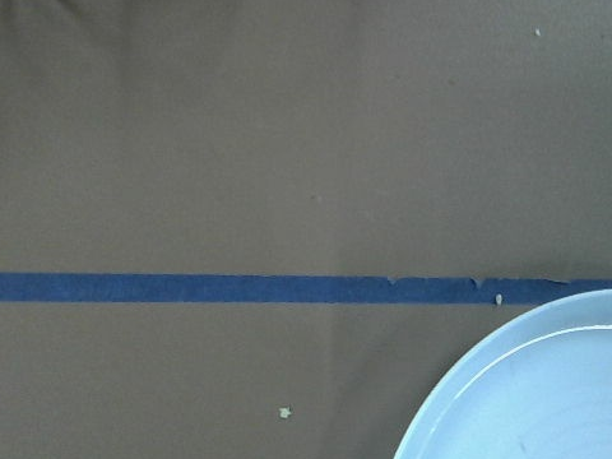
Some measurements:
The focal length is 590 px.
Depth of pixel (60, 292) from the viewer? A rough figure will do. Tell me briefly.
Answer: 209 millimeters.
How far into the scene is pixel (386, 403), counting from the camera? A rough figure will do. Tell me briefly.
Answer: It's 215 millimeters away.
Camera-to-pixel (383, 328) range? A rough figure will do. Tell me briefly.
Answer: Depth: 217 millimeters.
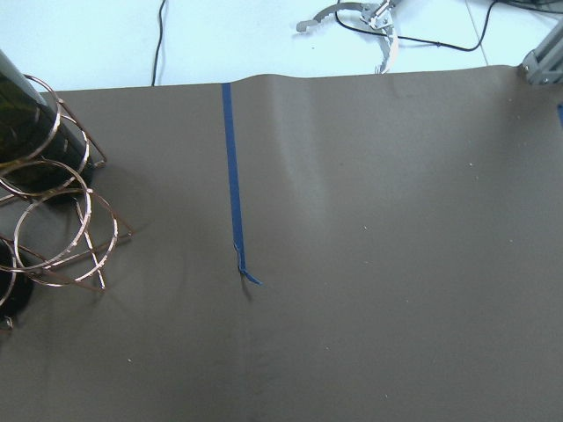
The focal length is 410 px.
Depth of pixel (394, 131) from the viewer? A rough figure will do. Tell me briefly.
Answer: 476 millimeters.
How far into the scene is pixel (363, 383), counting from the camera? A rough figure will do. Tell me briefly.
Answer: It's 381 millimeters away.
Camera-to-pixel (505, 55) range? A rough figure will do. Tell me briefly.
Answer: Depth: 625 millimeters.
